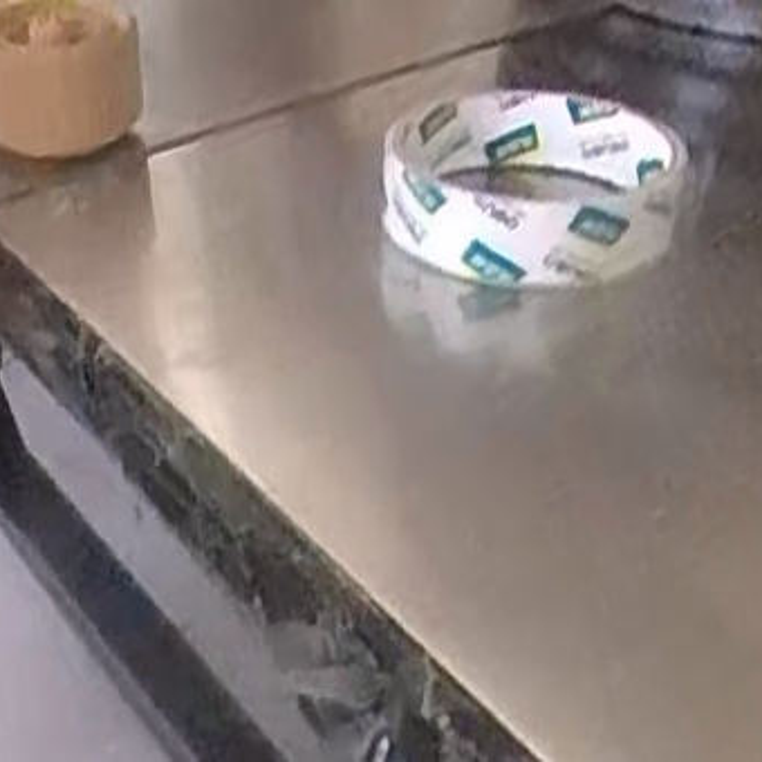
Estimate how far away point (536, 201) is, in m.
0.391
